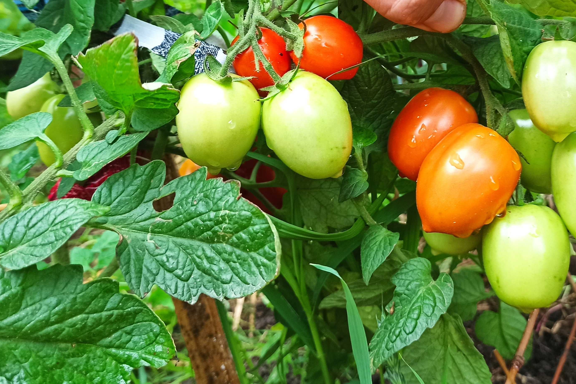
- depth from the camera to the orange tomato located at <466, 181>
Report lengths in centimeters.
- 31.8cm
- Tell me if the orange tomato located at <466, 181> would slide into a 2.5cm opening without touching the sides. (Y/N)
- N
